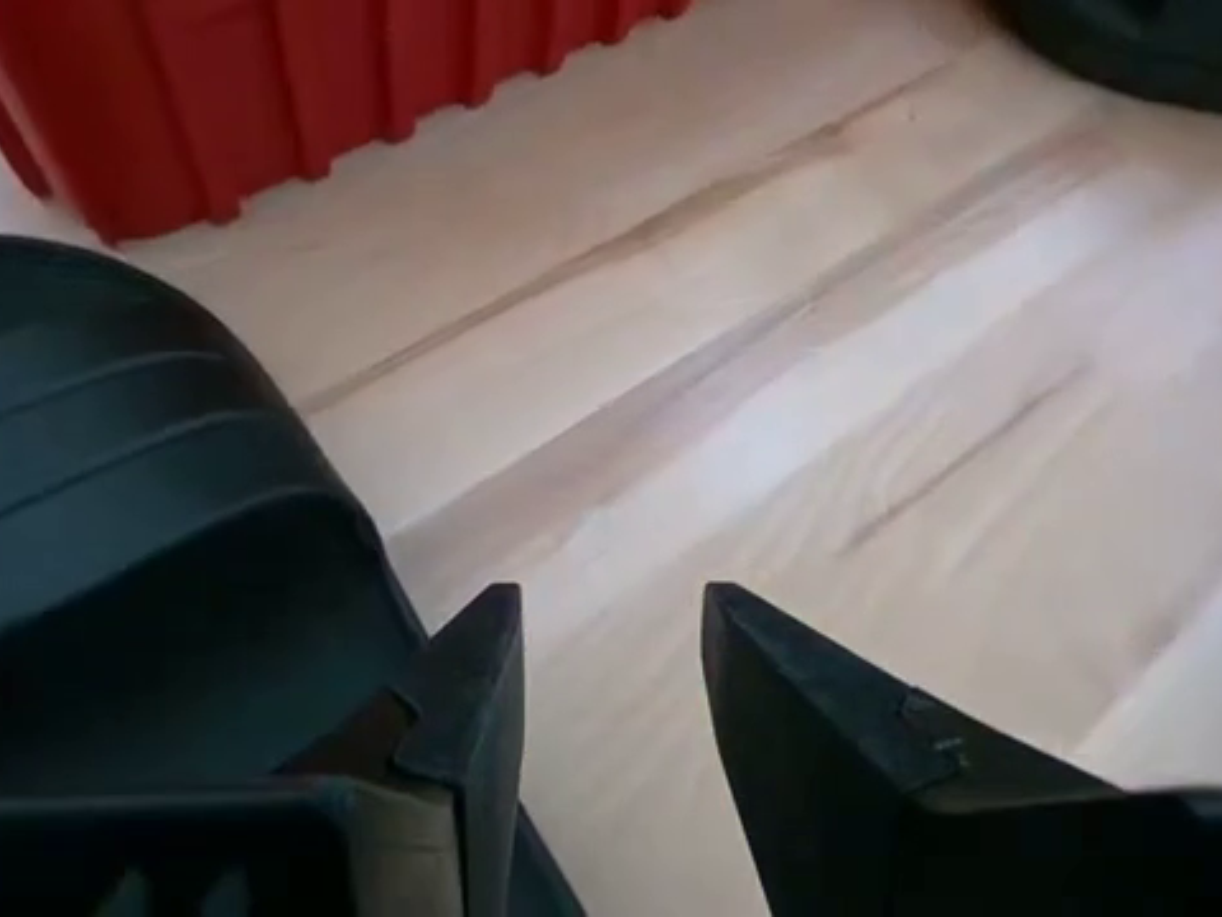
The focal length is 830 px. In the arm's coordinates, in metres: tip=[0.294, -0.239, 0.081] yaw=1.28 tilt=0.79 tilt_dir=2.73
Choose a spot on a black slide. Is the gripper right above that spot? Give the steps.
Black slide: at (87, 612)
Spot straight below the gripper: (537, 710)
Offset right in the picture ~ -0.084 m
Offset up in the picture ~ 0.007 m
Picture right, in the arm's axes = (cos(yaw), sin(yaw)) = (cos(1.28), sin(1.28)) = (0.287, 0.958)
Picture up, in the arm's axes = (-sin(yaw), cos(yaw)) = (-0.958, 0.287)
Move = offset right * picture right + offset up * picture up = -0.084 * (0.287, 0.958) + 0.007 * (-0.958, 0.287) = (-0.031, -0.078) m
New position = tip + move = (0.294, -0.239) + (-0.031, -0.078) = (0.263, -0.317) m
Length of the move = sqrt((-0.031)**2 + (-0.078)**2) = 0.084 m
Lined up (within 0.02 m)? 0.084 >= 0.02, so no
